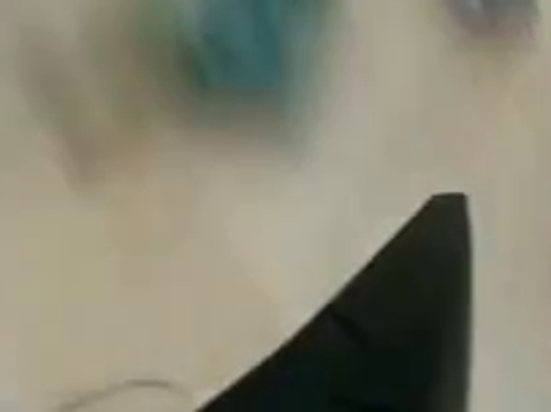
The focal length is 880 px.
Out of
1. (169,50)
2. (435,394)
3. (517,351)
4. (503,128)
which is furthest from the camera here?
(169,50)

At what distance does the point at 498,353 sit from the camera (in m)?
0.33

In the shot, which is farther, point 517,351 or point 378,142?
point 378,142

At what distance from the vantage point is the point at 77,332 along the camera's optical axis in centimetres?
37.5

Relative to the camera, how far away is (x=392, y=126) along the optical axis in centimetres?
36.8

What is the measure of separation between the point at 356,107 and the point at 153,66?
0.311 feet

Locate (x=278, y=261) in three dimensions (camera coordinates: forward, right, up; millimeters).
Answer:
(363, 3, -21)

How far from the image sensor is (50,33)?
1.396ft

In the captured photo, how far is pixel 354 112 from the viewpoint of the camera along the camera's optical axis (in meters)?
0.38

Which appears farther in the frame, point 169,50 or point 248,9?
point 169,50

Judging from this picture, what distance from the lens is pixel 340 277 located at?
354mm

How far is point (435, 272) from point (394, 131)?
0.29 meters

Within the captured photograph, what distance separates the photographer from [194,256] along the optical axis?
1.222 feet

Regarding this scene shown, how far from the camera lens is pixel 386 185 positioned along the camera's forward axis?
36.1cm

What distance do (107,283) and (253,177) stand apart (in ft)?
0.23

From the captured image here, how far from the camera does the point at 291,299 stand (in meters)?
0.36

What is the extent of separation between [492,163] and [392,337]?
0.29 metres

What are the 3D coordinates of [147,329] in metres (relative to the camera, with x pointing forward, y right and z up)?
(0.368, -0.047, -0.047)

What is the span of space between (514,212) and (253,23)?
0.13 metres

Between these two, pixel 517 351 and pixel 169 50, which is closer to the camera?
pixel 517 351

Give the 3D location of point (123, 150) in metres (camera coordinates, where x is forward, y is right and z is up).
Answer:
(0.396, -0.063, 0.025)

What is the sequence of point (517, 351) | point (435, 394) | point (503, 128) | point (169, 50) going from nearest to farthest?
point (435, 394)
point (517, 351)
point (503, 128)
point (169, 50)

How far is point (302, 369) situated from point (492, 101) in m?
0.31
